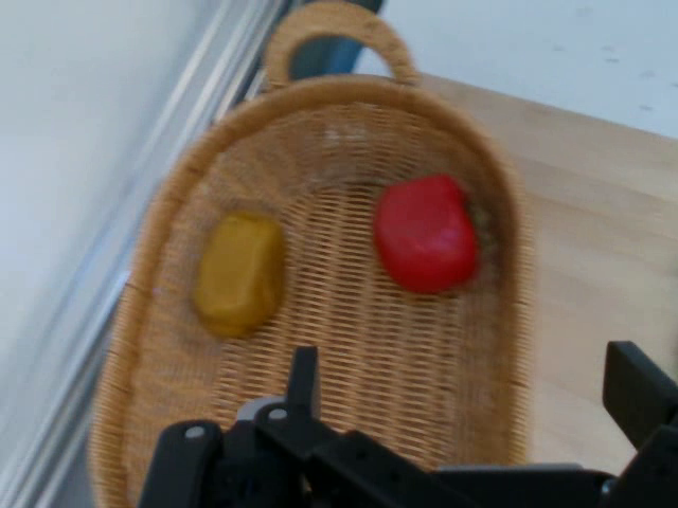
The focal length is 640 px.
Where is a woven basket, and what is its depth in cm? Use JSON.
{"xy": [425, 373], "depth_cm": 42.5}
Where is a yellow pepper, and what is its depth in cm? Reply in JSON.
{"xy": [241, 275], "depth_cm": 43.4}
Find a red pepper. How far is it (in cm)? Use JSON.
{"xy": [425, 235], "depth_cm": 38.8}
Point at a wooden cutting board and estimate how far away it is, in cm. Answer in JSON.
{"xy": [601, 179], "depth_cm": 44.0}
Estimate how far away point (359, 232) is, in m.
0.47
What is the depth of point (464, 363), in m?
0.42
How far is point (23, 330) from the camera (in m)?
0.56
